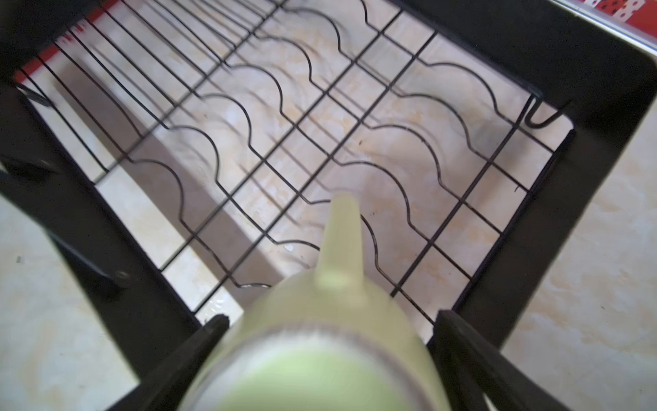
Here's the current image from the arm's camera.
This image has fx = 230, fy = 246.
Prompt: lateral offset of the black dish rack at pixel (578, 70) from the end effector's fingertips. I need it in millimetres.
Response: It's 158 millimetres to the right.

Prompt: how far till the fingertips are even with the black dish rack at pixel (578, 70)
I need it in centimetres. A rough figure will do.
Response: Approx. 11 centimetres.

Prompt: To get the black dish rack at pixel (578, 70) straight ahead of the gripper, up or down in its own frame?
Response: Move the gripper up.

